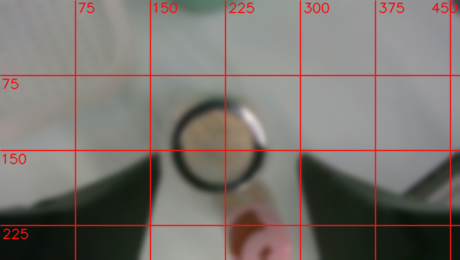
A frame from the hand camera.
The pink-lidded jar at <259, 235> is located 2.5 inches from the end effector's fingertips.
